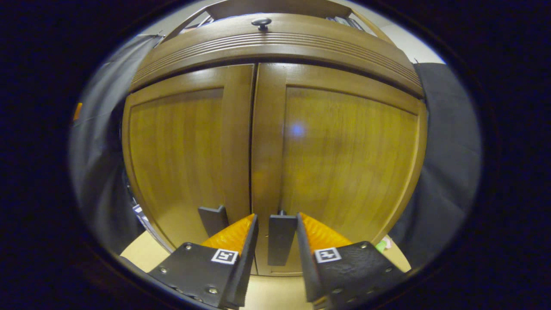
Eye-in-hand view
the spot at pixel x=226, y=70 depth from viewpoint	0.112 metres
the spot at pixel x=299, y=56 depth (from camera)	0.103 metres
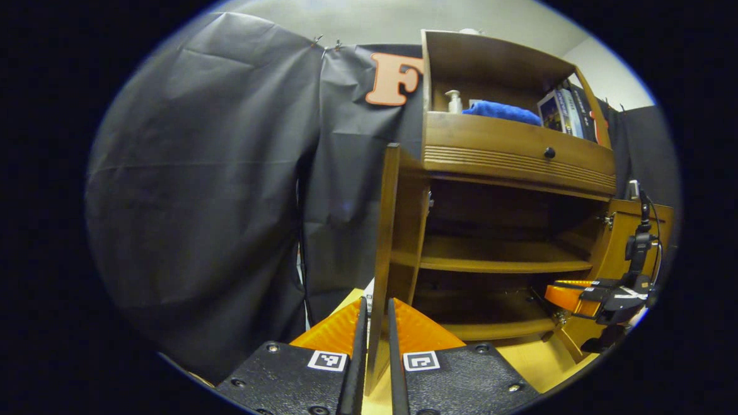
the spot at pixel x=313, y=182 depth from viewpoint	0.675 metres
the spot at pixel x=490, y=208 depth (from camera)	0.637 metres
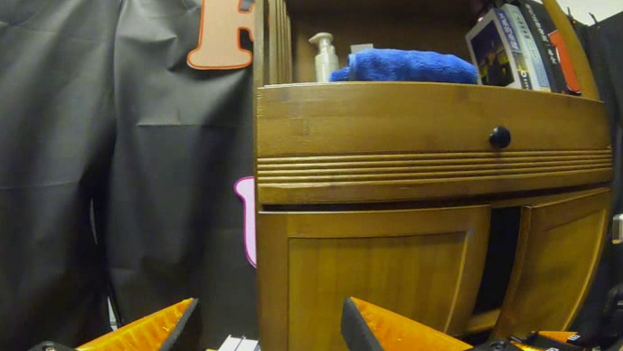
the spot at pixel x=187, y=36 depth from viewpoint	0.624 metres
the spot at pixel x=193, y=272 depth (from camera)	0.599 metres
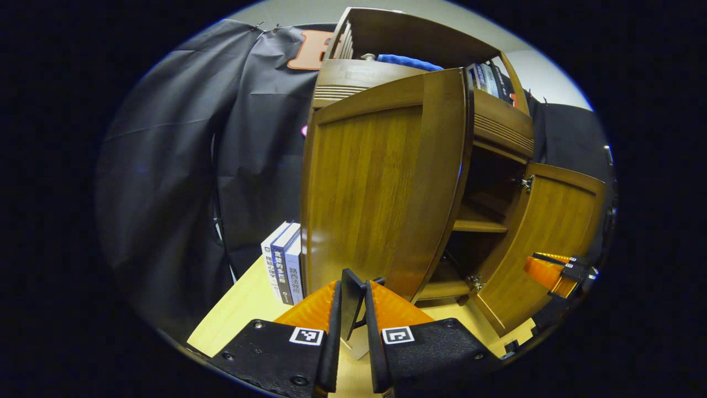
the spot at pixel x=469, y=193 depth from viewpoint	0.537 metres
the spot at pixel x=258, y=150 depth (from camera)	0.551 metres
